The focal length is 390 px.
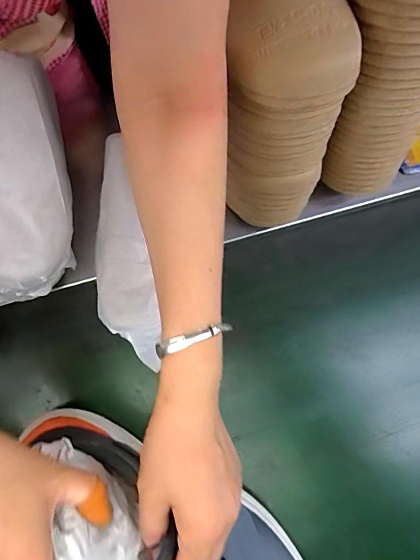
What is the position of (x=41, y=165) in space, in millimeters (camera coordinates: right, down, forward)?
(-148, -100, 324)

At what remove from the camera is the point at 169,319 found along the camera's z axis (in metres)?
0.272

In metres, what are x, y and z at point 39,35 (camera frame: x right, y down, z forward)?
(-0.164, -0.235, 0.348)

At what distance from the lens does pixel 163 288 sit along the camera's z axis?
0.276m

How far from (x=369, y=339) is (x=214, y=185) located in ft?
0.967

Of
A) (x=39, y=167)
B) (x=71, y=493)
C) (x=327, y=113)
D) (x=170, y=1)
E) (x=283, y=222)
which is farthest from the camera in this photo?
(x=283, y=222)

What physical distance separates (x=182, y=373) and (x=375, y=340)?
28.3cm

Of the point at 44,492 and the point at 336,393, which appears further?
the point at 336,393

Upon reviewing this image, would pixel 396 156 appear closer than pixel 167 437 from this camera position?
No

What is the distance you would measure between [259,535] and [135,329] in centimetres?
20.8

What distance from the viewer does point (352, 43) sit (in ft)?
0.844

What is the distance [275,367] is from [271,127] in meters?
0.339

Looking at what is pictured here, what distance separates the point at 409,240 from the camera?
490 mm

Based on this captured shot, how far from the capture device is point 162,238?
10.55 inches

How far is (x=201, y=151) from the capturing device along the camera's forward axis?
246 mm

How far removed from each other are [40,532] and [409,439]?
36.1 cm

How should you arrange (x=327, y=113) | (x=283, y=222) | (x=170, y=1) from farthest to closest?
(x=283, y=222)
(x=327, y=113)
(x=170, y=1)

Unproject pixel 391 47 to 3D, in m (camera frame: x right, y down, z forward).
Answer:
(0.128, -0.165, 0.275)

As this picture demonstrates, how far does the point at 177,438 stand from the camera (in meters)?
0.261

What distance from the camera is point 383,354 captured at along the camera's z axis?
0.454 m

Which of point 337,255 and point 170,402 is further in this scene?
point 337,255

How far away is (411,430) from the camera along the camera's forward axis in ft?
1.394

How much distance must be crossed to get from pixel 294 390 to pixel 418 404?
0.140 metres
